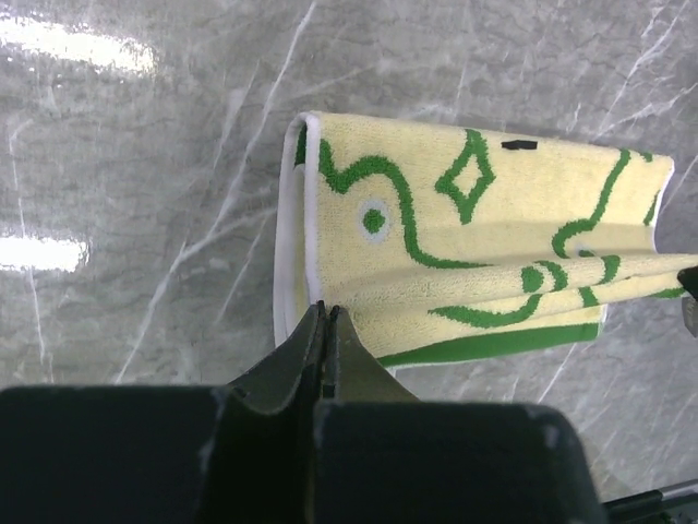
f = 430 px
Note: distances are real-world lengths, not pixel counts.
* **Euclidean distance point <76, 306> to point <98, 207>:** 1.7 inches
* **point <53, 206> camera range:** 6.6 inches
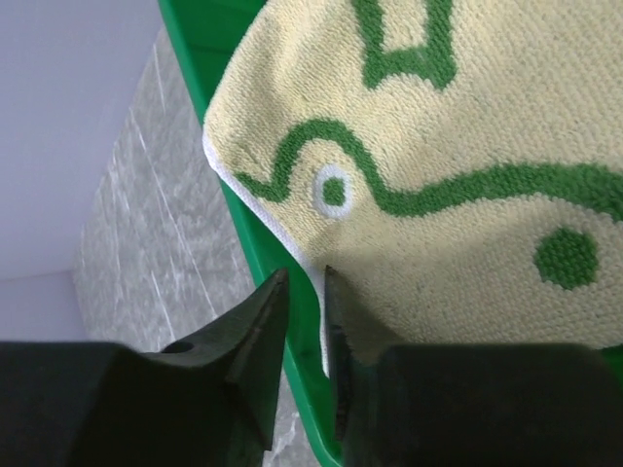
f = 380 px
* **Euclidean distance point <32, 95> to point <133, 334>:** 12.2 inches
* **point <99, 55> camera range:** 13.3 inches
